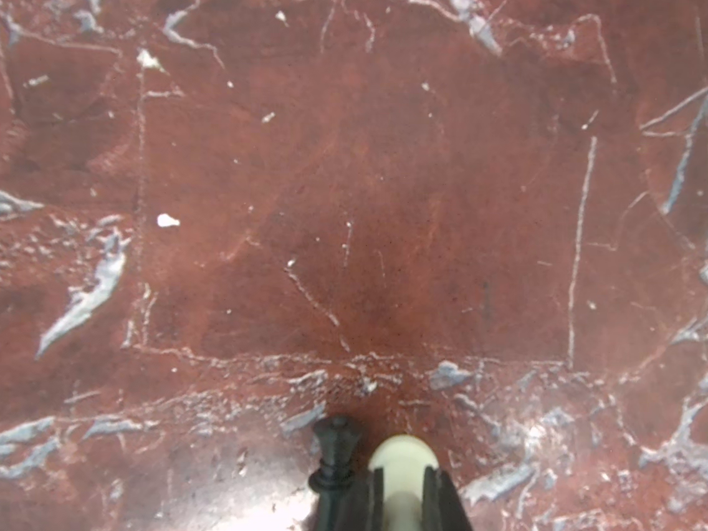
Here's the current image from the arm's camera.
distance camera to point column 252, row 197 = 12 centimetres
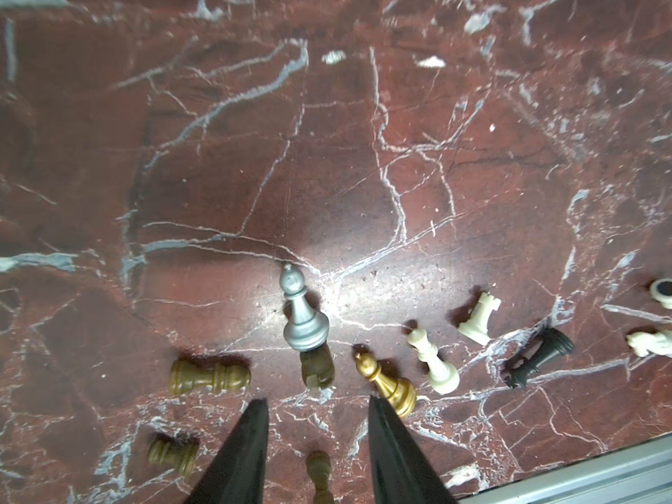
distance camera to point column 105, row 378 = 15 centimetres
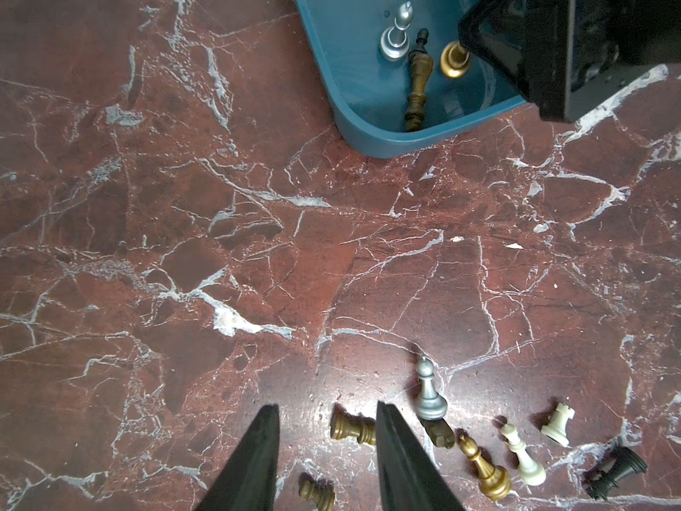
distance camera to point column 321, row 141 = 24 centimetres
